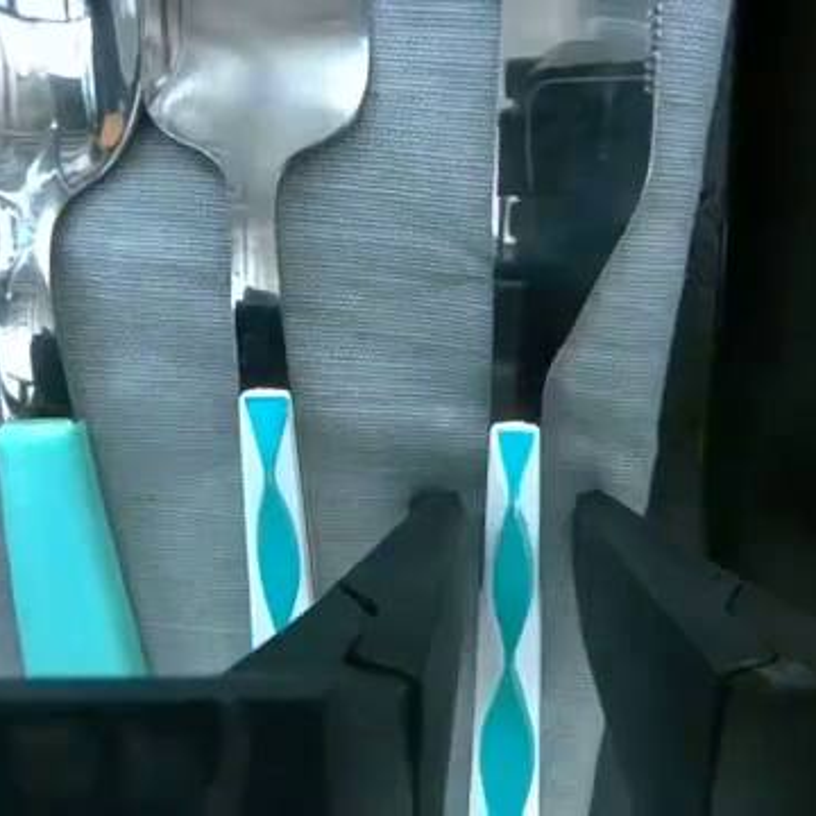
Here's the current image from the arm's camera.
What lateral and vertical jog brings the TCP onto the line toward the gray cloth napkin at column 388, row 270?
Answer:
Left 0.8 in and up 1.5 in.
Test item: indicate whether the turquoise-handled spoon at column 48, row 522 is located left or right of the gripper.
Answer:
Left.
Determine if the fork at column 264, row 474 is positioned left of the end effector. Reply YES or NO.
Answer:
YES.
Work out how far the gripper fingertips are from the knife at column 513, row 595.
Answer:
About 0.4 in.
